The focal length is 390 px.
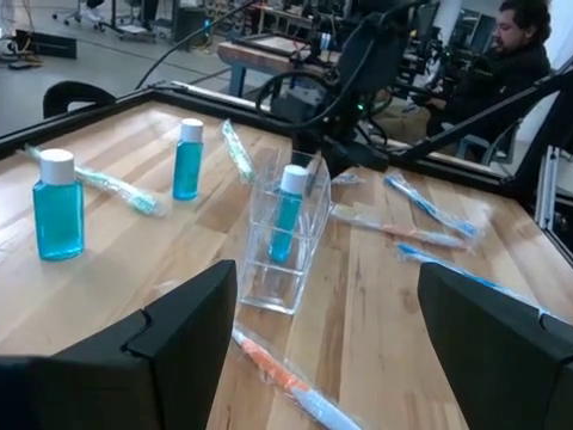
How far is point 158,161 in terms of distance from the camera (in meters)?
0.53

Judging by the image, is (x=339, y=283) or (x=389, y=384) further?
(x=339, y=283)

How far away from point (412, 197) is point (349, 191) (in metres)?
0.11

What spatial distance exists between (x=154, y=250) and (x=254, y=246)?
98 millimetres

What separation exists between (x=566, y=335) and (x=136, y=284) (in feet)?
1.01

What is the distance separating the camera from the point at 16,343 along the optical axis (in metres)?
0.25

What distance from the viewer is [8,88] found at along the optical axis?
3.02 m

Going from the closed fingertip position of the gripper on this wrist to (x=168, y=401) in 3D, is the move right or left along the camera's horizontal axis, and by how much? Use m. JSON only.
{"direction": "left", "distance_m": 0.032}

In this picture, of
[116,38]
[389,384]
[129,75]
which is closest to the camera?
[389,384]

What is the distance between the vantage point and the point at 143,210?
409 mm

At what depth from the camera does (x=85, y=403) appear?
42mm

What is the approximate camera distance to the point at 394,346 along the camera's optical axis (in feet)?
1.04

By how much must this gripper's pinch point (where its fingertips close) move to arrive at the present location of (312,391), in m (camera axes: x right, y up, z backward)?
(0.005, -0.097, -0.146)

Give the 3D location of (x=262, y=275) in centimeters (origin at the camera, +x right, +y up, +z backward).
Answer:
(-2.3, -5.7, -36.4)

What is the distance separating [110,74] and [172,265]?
395.8 centimetres

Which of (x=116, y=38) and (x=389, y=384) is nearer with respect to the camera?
(x=389, y=384)

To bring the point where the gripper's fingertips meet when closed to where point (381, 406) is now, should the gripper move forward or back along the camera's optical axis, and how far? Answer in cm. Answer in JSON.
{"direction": "forward", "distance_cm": 15.6}

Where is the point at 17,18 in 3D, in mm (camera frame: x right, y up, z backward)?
(-2584, 1886, -3743)

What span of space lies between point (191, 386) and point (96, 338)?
21mm

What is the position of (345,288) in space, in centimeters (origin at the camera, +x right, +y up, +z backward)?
(5.8, -7.1, -37.5)

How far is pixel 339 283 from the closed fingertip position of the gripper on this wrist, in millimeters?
276

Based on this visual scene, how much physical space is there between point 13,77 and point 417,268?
391.5cm

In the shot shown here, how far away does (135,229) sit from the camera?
1.259ft

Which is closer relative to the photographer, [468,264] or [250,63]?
[468,264]

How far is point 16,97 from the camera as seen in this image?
2910 mm

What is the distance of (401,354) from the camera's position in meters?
0.31

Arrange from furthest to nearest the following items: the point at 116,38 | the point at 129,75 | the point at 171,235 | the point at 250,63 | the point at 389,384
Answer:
the point at 116,38 > the point at 129,75 > the point at 250,63 > the point at 171,235 > the point at 389,384
